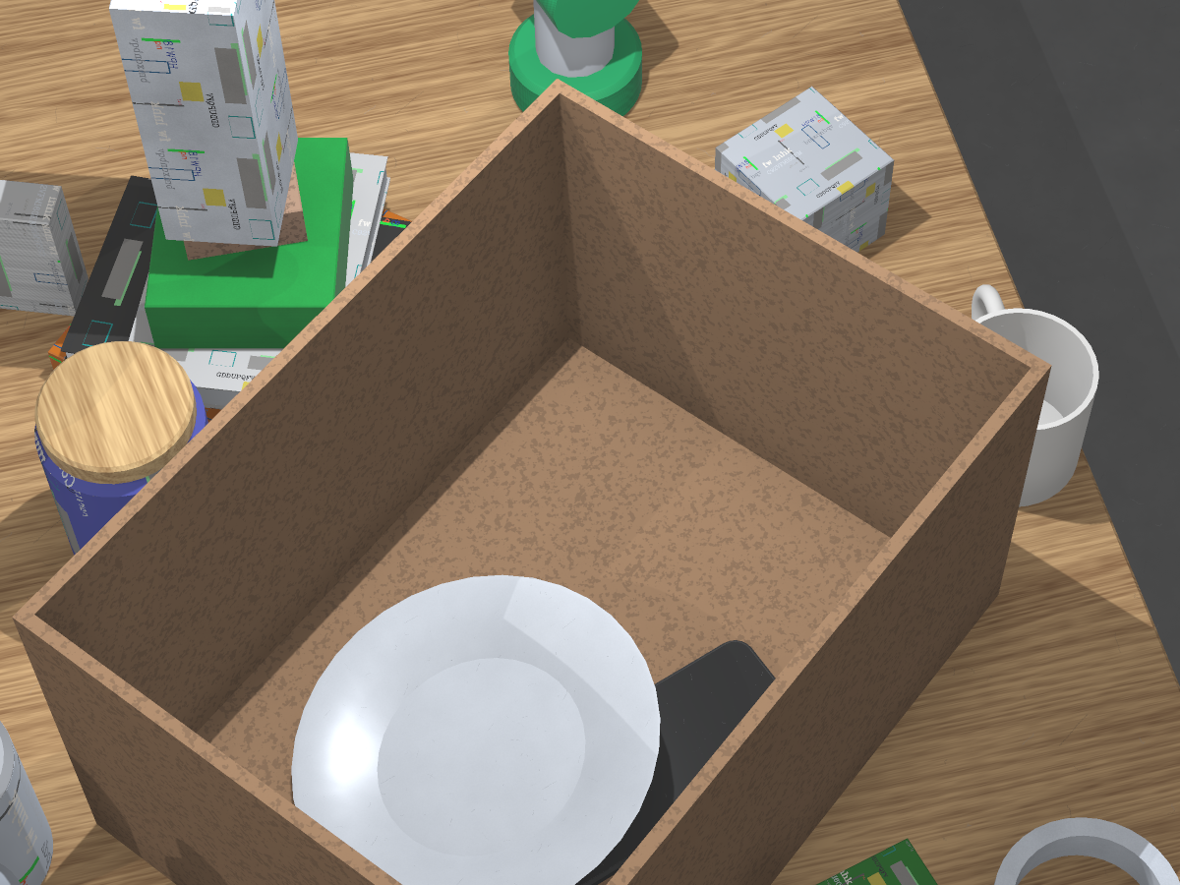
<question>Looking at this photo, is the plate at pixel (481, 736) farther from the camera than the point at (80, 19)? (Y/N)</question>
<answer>N</answer>
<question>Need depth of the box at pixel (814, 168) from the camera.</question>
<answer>1.50 m</answer>
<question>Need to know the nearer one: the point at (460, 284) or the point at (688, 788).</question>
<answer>the point at (688, 788)</answer>
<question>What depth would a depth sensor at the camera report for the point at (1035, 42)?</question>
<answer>2.83 m</answer>
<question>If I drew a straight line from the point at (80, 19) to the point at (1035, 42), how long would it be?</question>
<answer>1.43 m</answer>
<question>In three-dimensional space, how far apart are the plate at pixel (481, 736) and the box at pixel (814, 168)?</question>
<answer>0.39 m</answer>
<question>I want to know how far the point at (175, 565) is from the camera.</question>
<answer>1.27 m</answer>
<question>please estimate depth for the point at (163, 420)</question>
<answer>1.35 m</answer>
